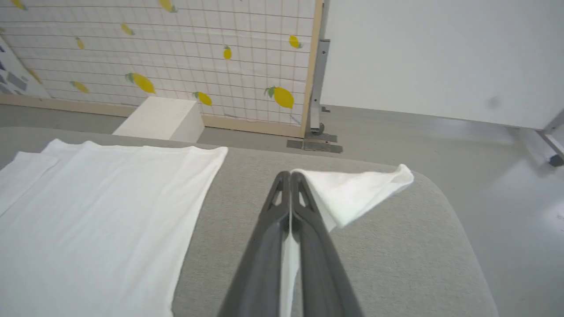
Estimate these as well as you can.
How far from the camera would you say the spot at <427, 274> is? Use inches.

It's 11.3 inches away.

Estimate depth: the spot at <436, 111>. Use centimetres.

Approximately 102.4 centimetres.

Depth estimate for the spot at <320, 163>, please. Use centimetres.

Approximately 41.5 centimetres.

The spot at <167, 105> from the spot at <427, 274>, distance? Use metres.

Straight line: 0.997 metres.

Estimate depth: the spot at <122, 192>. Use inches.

Roughly 13.7 inches from the viewpoint.

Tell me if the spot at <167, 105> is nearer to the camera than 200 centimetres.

yes

